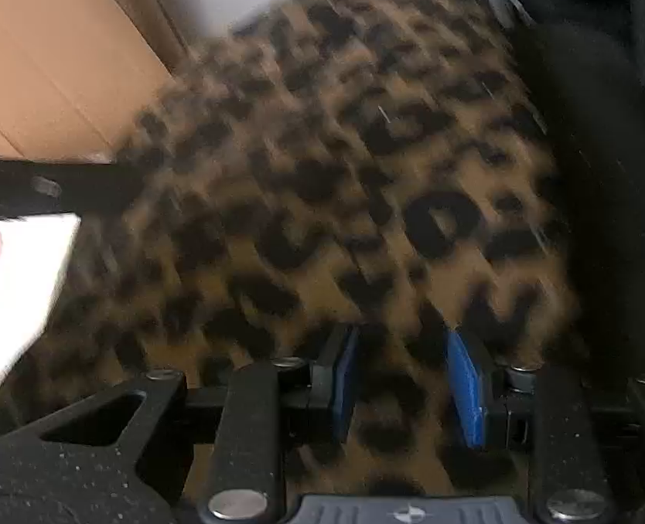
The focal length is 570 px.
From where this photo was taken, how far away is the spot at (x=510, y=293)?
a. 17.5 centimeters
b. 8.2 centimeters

a

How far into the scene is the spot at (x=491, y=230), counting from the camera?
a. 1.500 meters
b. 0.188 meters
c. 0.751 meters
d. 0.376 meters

b

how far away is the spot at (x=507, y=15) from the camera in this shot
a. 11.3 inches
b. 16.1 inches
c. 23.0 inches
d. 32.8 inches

a

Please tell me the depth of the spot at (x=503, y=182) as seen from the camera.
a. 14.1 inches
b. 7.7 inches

b

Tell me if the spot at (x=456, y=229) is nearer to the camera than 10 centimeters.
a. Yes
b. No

b

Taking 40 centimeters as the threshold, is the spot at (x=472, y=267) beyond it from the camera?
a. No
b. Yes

a

